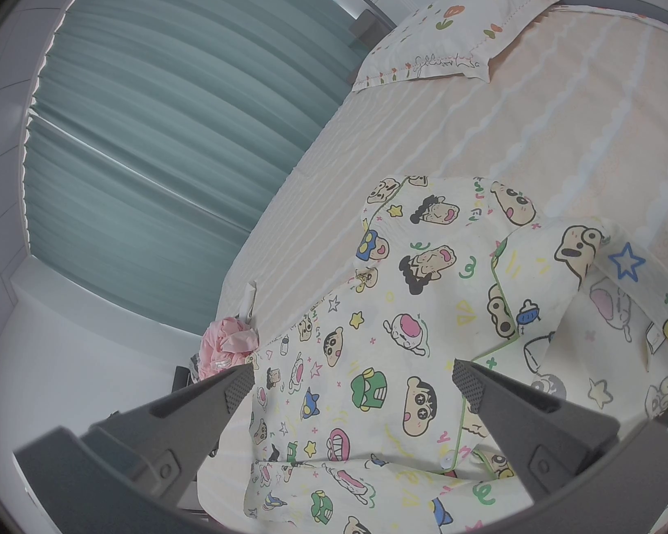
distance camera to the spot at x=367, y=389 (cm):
21.0
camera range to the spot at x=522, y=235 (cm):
12.3
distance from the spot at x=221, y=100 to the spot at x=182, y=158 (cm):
46.4
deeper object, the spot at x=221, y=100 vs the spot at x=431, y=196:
spot at x=221, y=100
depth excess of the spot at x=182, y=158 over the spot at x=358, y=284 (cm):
87.7
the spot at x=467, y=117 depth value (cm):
23.1
